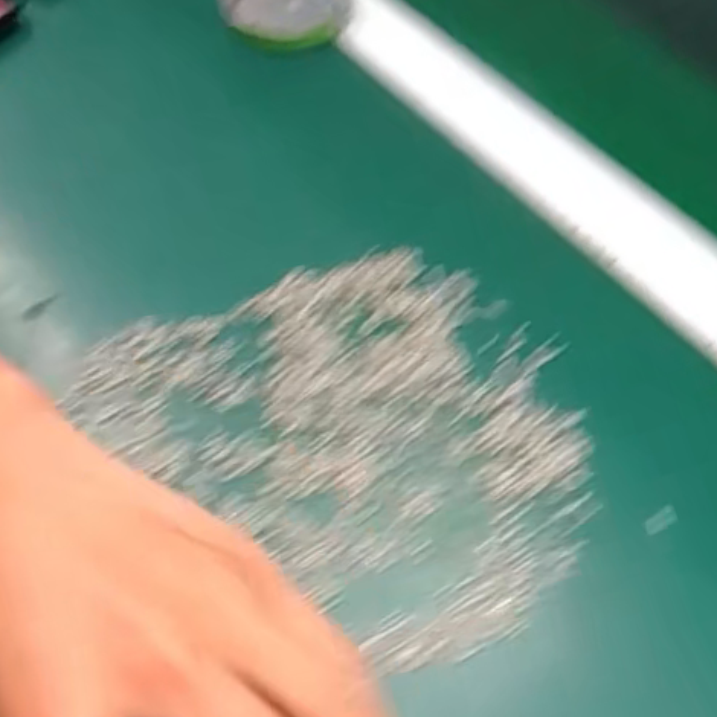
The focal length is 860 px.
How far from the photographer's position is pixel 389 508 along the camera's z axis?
300mm

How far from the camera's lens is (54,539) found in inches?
8.27

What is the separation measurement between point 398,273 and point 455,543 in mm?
114

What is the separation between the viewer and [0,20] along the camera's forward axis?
1.391 feet

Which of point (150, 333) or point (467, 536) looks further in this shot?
point (150, 333)

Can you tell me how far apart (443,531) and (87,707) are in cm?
14.3

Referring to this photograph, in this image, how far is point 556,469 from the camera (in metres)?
0.307

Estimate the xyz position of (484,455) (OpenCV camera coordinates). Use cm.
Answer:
(4.7, 3.5, 31.0)

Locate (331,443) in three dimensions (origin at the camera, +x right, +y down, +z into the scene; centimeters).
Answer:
(-0.9, 3.1, 31.3)

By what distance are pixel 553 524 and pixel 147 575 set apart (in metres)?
0.149

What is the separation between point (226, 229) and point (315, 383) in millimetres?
210

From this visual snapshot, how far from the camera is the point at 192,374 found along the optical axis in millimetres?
328

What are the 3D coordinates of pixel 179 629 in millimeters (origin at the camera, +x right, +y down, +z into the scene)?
(-39, 61, 196)

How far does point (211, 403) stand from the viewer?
32.1cm

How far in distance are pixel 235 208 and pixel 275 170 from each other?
0.039 metres

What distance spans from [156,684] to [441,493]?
13.9cm

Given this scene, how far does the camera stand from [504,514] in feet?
0.980

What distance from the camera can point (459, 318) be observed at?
340 millimetres

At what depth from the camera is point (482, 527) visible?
0.297m
